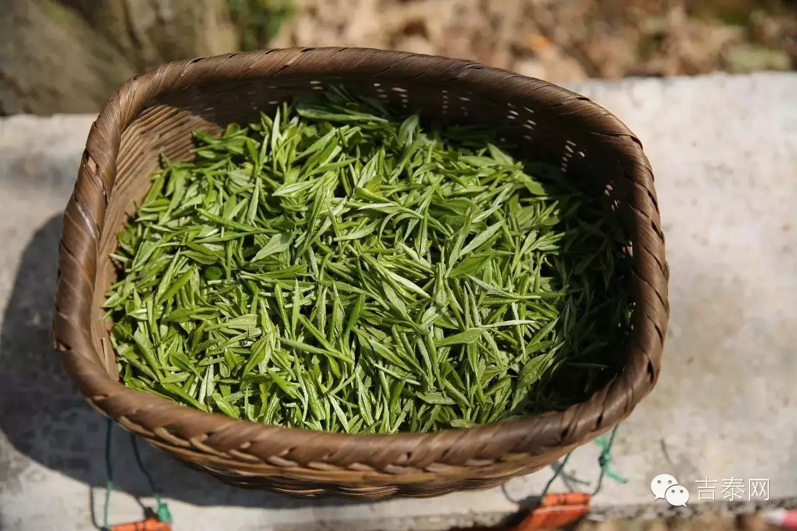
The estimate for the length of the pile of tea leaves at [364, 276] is 242 mm.
